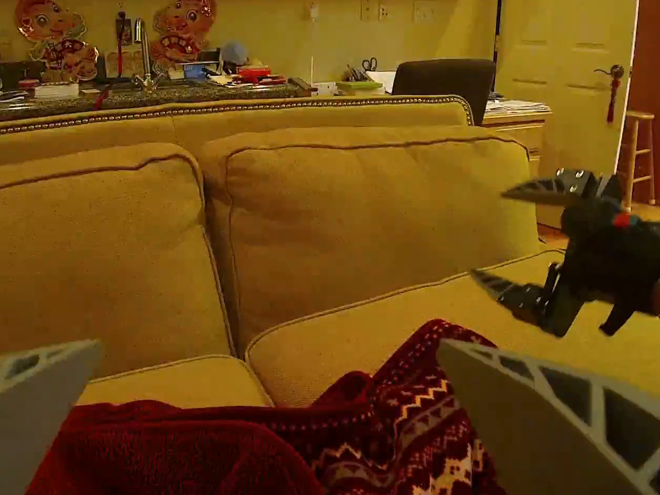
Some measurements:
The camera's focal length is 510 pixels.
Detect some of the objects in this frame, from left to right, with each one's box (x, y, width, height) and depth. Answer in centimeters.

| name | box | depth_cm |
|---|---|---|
| black chair | [391, 58, 103, 68] | 169.9 |
| wooden stool | [621, 110, 35, 101] | 286.3 |

